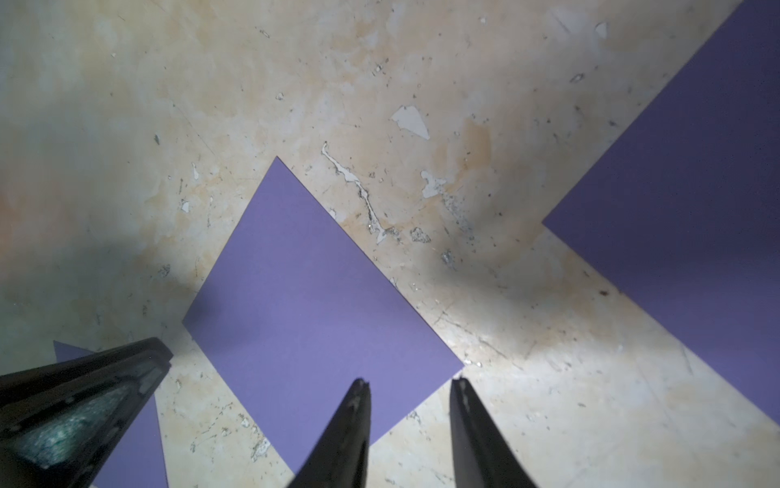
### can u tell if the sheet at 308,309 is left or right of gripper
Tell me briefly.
Left, as far as I can tell.

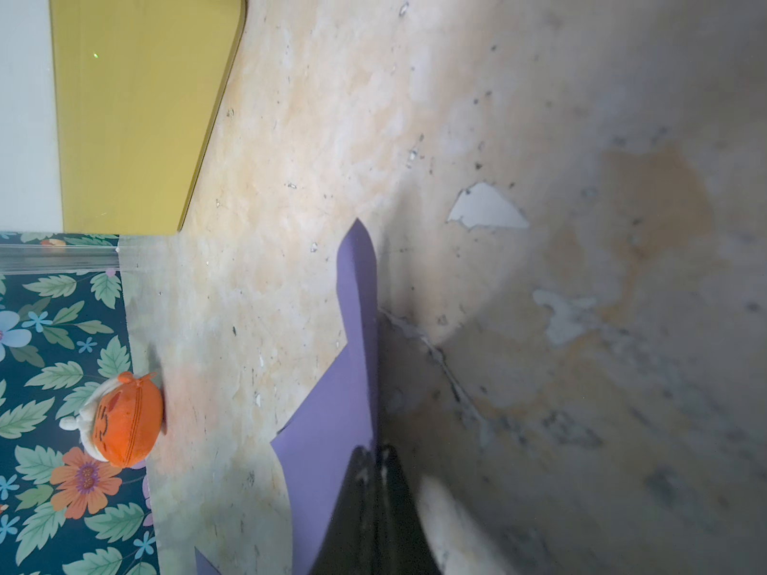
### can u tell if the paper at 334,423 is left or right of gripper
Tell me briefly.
Left, as far as I can tell.

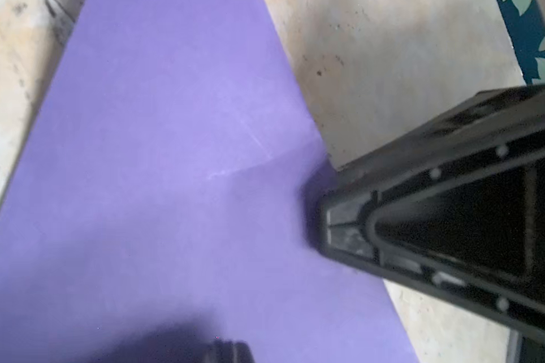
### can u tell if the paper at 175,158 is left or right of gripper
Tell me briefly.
Left, as far as I can tell.

